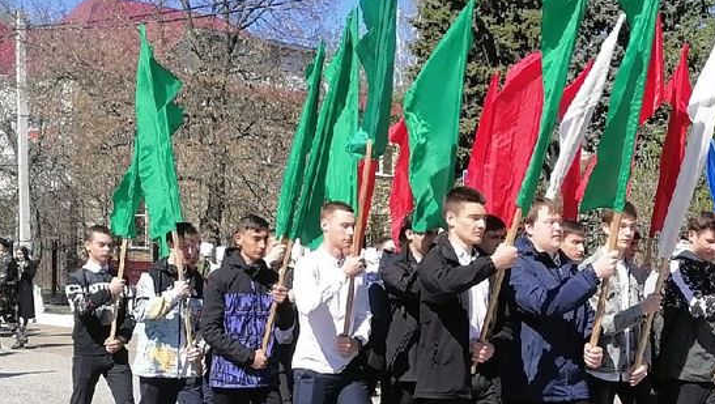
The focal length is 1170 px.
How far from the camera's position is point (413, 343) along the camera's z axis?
21.7 ft

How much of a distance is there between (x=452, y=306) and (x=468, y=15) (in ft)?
5.26

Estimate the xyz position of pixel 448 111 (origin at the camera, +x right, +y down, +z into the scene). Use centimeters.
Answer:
(51, -50, 652)

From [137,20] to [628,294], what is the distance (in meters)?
23.9

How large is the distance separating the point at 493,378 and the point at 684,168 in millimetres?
1735

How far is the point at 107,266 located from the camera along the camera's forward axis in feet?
30.9

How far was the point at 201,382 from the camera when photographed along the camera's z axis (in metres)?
9.07

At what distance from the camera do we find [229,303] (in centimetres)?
784

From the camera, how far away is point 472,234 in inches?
237

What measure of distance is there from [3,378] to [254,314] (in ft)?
31.1

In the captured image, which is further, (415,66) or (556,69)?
(415,66)

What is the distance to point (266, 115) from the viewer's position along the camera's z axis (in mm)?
26582

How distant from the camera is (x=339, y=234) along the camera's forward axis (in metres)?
6.78

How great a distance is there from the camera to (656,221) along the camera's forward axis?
6.80 m

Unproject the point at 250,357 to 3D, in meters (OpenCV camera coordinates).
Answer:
(-0.67, 0.99, 7.51)

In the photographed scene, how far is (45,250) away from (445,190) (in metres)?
36.6

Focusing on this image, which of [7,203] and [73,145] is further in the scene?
[7,203]

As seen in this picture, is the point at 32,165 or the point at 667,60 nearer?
the point at 667,60

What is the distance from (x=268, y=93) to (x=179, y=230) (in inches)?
712

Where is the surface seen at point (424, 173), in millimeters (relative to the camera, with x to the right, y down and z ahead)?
(372, -158, 6503)

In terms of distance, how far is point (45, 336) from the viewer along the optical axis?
24077 millimetres

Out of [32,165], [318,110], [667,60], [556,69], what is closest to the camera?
[556,69]

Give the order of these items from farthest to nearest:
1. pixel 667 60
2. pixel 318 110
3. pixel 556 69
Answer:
pixel 667 60
pixel 318 110
pixel 556 69
